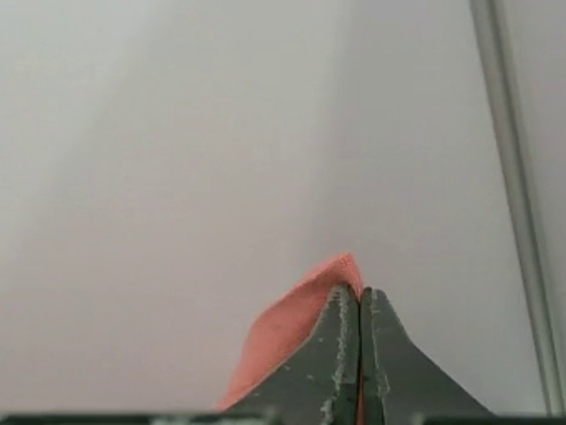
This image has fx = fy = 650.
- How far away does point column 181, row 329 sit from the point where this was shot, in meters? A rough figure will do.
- About 0.79 meters from the camera.
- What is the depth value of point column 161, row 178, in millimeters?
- That's 720 millimeters.
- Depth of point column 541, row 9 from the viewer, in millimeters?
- Its depth is about 591 millimeters.
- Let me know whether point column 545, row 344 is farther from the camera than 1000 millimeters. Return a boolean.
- false
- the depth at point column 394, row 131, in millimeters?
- 722 millimeters, roughly.
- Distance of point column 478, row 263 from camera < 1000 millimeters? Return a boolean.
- true
